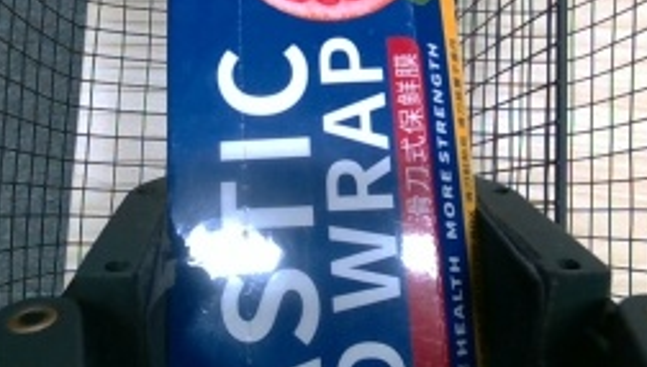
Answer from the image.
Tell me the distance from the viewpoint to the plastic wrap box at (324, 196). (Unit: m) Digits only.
0.079
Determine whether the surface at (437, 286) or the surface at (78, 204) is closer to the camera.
surface at (437, 286)
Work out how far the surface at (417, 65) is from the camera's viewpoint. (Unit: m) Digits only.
0.083
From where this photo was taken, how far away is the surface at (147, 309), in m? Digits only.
0.068
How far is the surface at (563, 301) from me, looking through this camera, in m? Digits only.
0.071
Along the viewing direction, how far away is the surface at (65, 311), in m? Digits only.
0.063
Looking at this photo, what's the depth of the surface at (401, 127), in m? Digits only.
0.081
